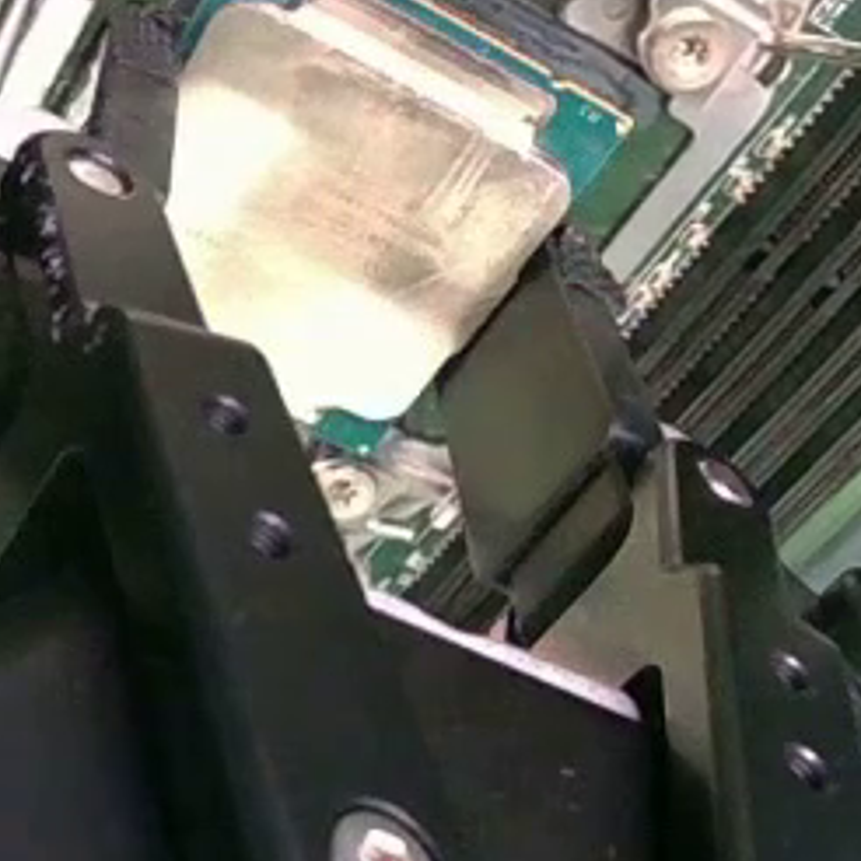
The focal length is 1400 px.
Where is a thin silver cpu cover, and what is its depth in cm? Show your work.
Pixel: (365, 180)
Opposite edges: (186, 70), (490, 307)
Size in pixels = √((490 − 186)² + (307 − 70)²) = 385 px
Actual size ≈ 4.2 cm
Distance = focal length × actual size ÷ size in pixels = 1400 × 4.2 ÷ 385 = 15.3 cm
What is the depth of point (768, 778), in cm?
8.2
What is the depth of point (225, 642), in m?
0.069
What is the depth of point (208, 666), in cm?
6.8
